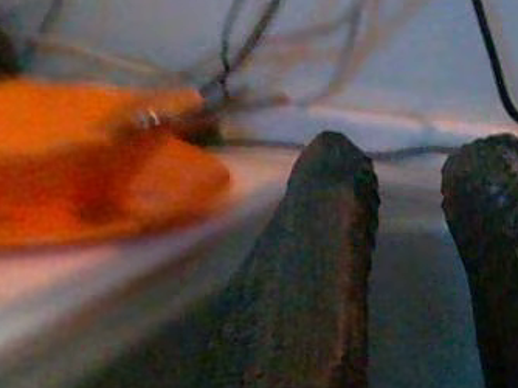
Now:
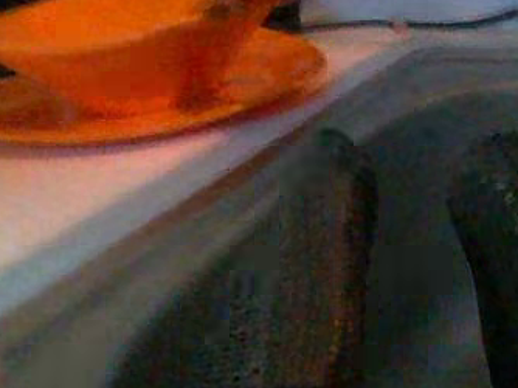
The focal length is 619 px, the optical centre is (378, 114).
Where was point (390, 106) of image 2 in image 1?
hidden
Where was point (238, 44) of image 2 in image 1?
[149, 156]
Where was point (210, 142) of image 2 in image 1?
[105, 254]
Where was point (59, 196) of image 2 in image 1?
out of view
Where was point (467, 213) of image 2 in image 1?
on the gripper
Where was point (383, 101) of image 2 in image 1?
hidden
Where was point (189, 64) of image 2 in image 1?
[95, 176]
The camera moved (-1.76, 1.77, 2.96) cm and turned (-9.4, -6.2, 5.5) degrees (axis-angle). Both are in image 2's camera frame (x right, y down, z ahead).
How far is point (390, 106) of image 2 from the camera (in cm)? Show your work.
Match in image 1: hidden, so can't triangulate
Estimated depth ≈ 35.1 cm
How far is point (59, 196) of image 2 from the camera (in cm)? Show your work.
Match in image 1: out of view, so can't triangulate
Estimated depth ≈ 27.9 cm
